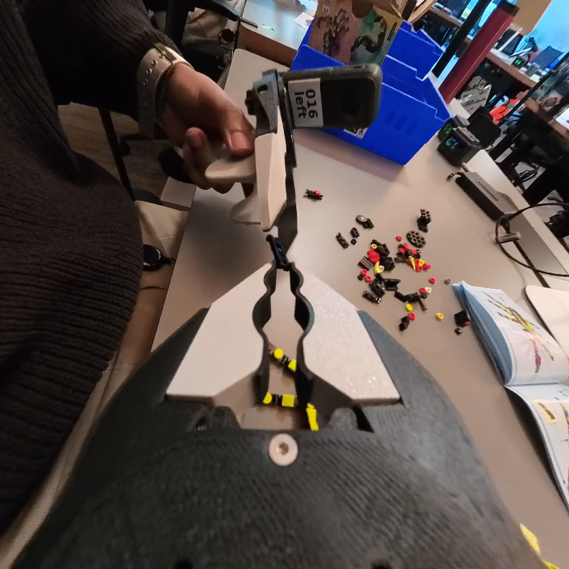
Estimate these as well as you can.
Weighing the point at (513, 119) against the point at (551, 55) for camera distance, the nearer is the point at (513, 119).
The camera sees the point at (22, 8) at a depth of 0.188 metres.
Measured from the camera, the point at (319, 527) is 0.040 metres away.
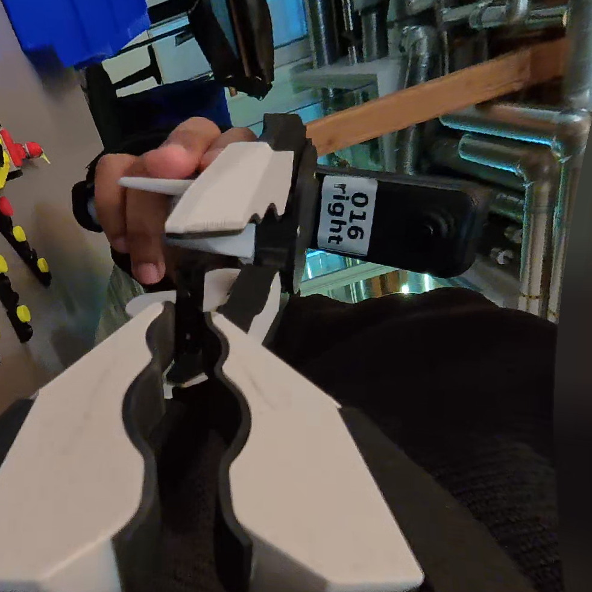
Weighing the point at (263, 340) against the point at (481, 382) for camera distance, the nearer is the point at (263, 340).
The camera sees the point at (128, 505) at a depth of 0.067 metres.
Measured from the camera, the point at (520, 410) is 0.296 metres away.
